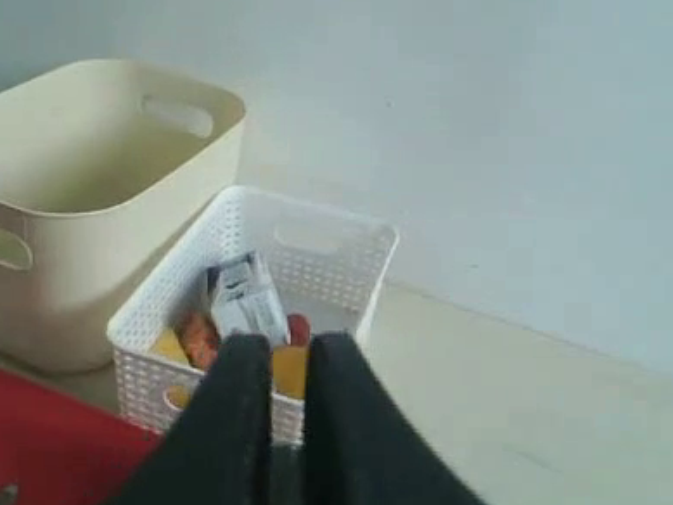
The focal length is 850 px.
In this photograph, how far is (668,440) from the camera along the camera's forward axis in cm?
64.6

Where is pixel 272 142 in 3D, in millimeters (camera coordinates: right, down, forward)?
(-56, -96, 736)

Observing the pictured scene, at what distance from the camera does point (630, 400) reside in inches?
26.62

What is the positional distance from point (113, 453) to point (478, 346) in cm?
30.4

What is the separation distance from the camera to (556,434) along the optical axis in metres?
0.64

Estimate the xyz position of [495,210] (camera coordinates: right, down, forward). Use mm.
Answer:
(126, -34, 686)

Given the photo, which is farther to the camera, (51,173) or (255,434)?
(51,173)

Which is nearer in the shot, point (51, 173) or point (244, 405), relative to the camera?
point (244, 405)

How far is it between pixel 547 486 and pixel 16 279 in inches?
14.85

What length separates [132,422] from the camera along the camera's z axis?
558mm

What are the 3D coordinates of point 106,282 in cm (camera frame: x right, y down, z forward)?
(-15.5, 2.1, 57.4)

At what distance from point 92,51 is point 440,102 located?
0.33m

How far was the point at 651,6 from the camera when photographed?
22.02 inches

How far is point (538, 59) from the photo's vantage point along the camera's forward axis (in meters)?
0.61

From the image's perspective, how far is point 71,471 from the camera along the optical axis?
536 millimetres

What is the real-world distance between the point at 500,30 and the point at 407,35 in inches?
2.77

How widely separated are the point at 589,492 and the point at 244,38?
42.0 cm

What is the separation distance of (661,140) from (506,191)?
0.390 feet

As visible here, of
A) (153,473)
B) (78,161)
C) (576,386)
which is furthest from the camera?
(78,161)

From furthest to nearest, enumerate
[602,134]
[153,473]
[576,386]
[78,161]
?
1. [78,161]
2. [576,386]
3. [602,134]
4. [153,473]

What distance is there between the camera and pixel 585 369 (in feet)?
2.30

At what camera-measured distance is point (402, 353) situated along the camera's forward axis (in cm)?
68.7

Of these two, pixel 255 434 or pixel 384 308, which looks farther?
pixel 384 308
